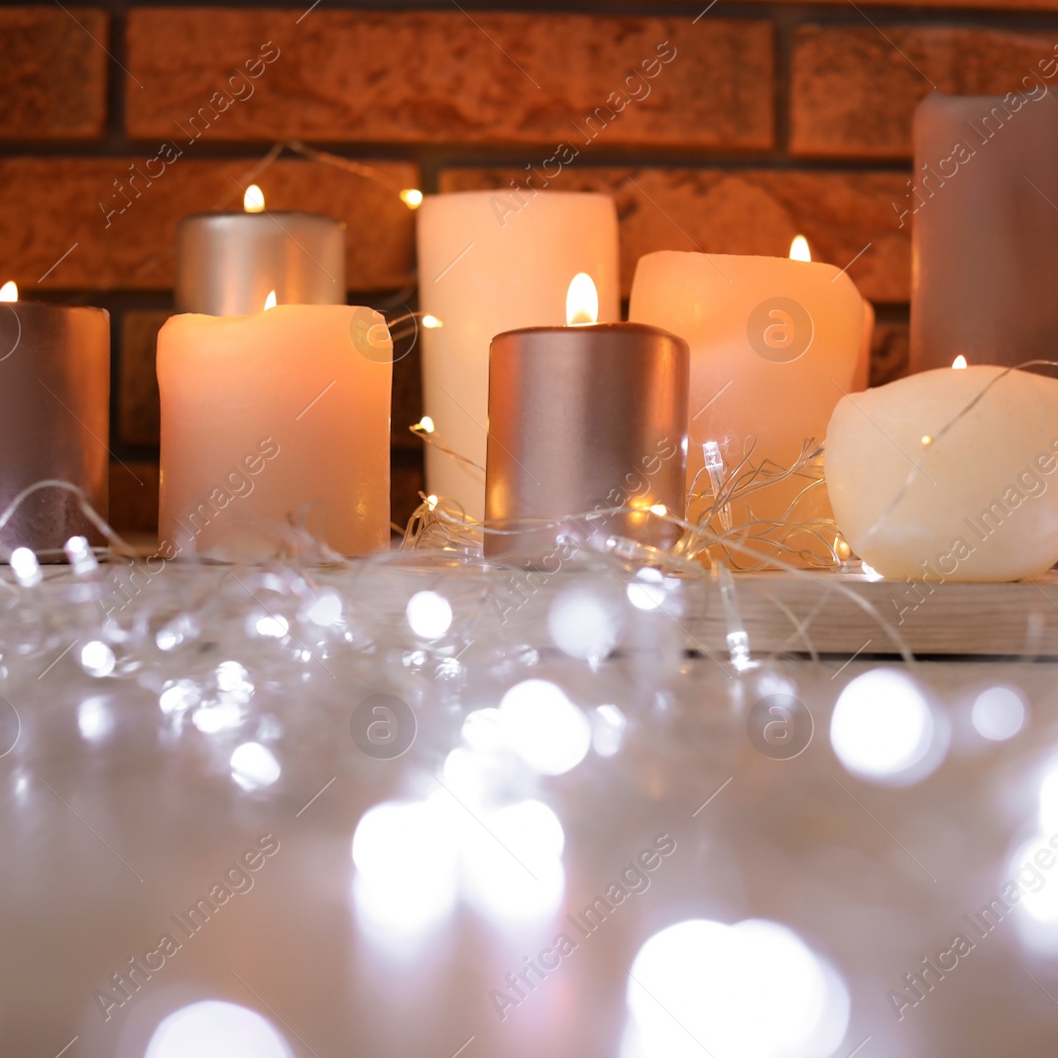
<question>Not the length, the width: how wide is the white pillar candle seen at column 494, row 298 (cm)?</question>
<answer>7.1</answer>
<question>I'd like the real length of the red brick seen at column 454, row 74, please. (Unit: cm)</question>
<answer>24.3</answer>
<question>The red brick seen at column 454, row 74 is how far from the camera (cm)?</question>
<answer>63.9</answer>
